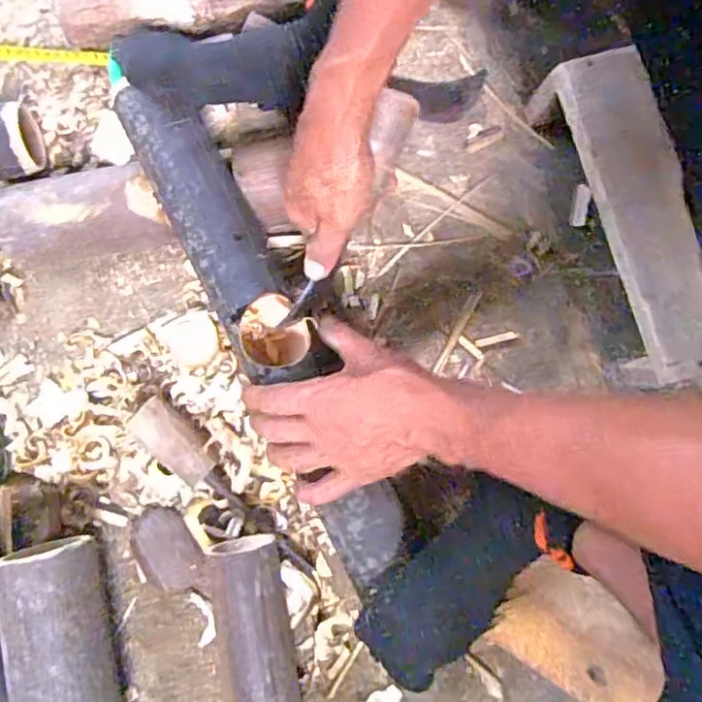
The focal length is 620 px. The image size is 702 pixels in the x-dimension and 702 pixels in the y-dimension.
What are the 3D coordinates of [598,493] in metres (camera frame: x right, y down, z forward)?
(0.133, 0.076, 0.353)

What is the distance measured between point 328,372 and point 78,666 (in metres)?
0.286

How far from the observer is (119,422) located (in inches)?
21.57

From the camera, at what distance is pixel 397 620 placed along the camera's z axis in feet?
1.662

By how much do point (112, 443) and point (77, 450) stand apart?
0.031 metres

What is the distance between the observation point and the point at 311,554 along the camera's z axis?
563 mm

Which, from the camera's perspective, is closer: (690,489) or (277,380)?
(690,489)

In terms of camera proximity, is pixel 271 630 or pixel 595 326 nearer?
pixel 271 630

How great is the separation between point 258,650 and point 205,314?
0.934ft

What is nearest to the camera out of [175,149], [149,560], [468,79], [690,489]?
[690,489]

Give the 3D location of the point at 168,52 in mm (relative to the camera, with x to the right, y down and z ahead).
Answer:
(-150, -244, 488)

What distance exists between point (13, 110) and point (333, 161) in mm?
318

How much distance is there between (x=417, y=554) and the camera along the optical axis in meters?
0.502

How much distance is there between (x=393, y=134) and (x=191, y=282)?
24.3 centimetres

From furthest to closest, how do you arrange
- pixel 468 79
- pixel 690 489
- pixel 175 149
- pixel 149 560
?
pixel 468 79 > pixel 149 560 > pixel 175 149 > pixel 690 489

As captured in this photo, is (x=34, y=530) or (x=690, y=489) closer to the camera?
(x=690, y=489)

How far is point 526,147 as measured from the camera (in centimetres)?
61.0

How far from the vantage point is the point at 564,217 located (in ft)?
1.982

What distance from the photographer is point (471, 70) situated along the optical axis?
2.052 ft

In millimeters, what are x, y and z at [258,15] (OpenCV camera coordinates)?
(-89, -319, 571)

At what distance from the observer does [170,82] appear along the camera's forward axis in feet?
1.590

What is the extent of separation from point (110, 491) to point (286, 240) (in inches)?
10.93

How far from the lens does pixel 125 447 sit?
556mm
